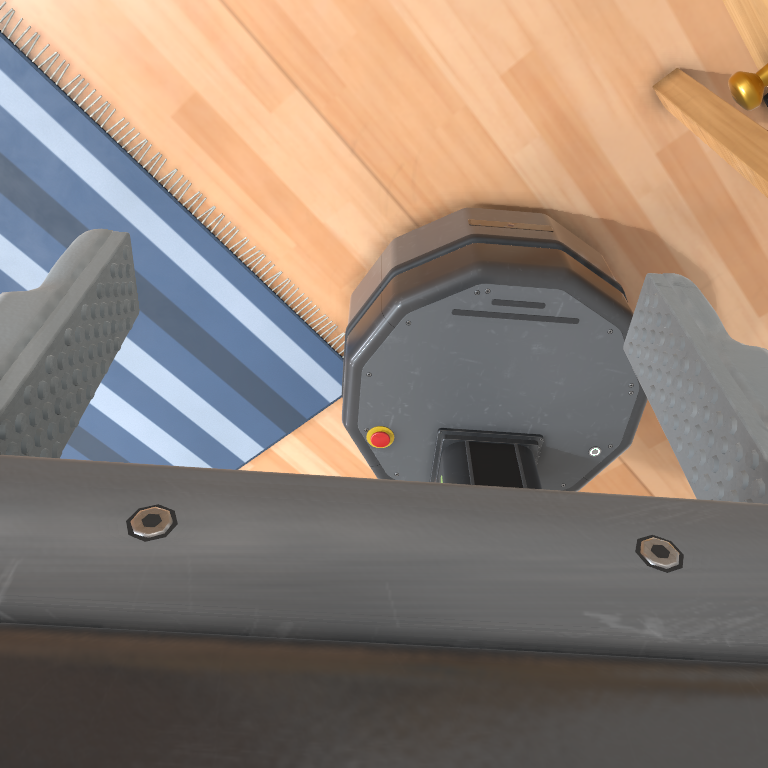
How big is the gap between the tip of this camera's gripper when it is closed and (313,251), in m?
1.20

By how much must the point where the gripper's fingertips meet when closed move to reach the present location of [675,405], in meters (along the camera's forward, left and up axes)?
(-0.022, -0.055, -0.025)

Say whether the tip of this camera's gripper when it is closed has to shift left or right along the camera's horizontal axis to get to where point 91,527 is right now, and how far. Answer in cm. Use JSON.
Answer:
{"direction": "left", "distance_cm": 2.9}

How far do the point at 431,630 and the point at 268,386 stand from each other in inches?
57.46

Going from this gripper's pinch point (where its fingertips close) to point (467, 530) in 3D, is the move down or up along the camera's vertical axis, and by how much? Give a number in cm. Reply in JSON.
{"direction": "down", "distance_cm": 3.5}

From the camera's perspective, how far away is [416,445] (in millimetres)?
1260

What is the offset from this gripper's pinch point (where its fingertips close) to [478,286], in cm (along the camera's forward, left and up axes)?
(92.0, -13.9, 12.4)

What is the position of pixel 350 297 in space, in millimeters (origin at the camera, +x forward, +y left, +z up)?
(1342, 62, 159)

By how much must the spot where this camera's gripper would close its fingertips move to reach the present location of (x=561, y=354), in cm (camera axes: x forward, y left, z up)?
(98.8, -27.9, 2.6)

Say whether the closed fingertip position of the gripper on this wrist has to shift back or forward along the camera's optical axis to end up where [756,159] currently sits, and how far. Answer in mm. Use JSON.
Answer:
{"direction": "forward", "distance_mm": 688}

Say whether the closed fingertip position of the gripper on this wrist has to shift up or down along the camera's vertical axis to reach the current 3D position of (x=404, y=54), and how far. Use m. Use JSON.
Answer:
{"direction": "up", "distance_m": 0.494}

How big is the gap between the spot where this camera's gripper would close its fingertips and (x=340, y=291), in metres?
1.23

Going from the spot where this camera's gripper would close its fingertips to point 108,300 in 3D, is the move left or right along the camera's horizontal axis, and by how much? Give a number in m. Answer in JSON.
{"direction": "left", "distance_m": 0.055}

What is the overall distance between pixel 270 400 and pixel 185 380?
0.18m

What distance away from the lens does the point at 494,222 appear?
1198 mm

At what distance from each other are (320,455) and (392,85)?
31.33 inches

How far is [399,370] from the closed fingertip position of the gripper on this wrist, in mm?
1007

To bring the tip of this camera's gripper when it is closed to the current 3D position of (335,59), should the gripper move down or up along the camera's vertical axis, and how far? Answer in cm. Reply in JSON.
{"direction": "up", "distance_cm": 48.9}

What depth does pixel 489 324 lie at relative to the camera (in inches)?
44.09

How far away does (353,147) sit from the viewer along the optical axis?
122.3 cm
